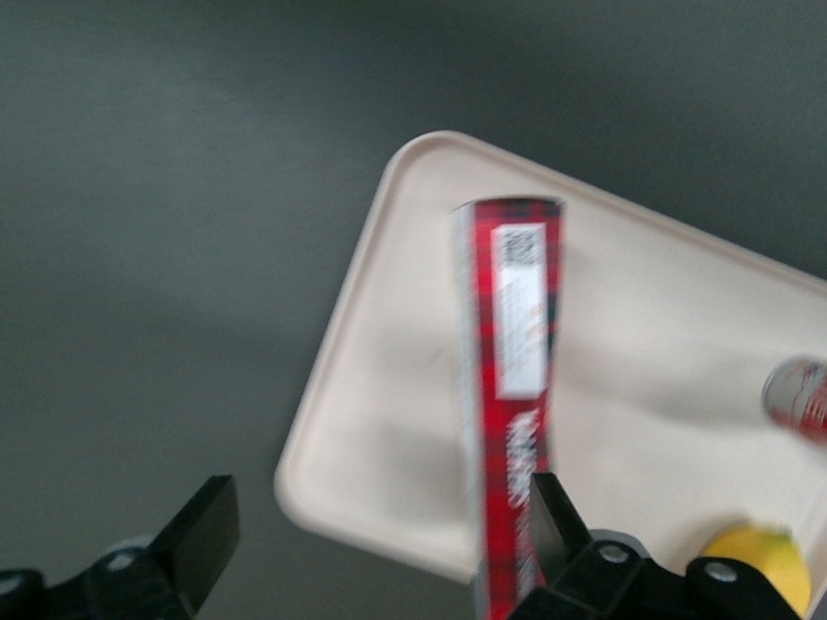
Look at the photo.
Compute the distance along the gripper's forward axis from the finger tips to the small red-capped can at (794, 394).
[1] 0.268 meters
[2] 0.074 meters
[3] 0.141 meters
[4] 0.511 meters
3

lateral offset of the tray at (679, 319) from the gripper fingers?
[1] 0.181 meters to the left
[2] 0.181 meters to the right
2

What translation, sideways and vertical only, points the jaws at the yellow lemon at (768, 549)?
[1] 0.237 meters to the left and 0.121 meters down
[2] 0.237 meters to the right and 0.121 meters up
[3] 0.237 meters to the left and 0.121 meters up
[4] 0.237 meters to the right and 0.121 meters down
4

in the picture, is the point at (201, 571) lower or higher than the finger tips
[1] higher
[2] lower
2

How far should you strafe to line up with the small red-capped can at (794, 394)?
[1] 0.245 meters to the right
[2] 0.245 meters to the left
1

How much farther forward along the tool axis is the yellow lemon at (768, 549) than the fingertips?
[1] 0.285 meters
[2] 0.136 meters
2

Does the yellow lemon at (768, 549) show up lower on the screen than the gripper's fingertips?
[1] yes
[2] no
1

